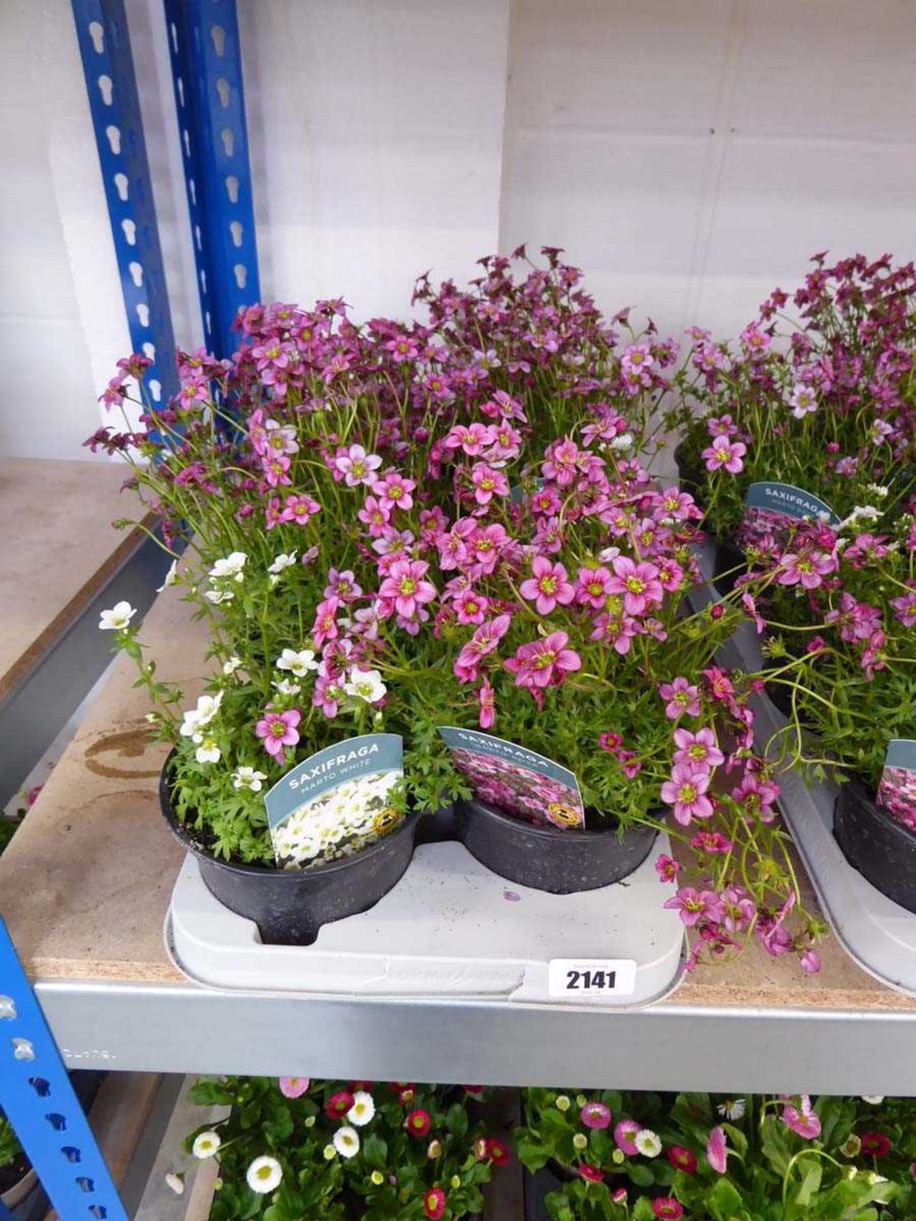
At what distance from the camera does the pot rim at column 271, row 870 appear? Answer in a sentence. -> From the viewpoint of this photo, the pot rim at column 271, row 870 is 49.6 cm away.
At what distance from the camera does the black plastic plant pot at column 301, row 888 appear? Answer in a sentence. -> From the viewpoint of this photo, the black plastic plant pot at column 301, row 888 is 50.3 cm away.
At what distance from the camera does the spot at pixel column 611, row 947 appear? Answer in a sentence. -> From the viewpoint of this photo, the spot at pixel column 611, row 947 is 51.2 cm away.
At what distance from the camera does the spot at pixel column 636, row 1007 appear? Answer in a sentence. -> From the viewpoint of this photo, the spot at pixel column 636, row 1007 is 51.0 cm away.
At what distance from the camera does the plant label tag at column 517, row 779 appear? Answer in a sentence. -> From the viewpoint of this photo, the plant label tag at column 517, row 779 is 50.7 cm away.
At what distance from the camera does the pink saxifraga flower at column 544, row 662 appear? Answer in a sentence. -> From the viewpoint of this photo, the pink saxifraga flower at column 544, row 662 is 43.6 cm away.
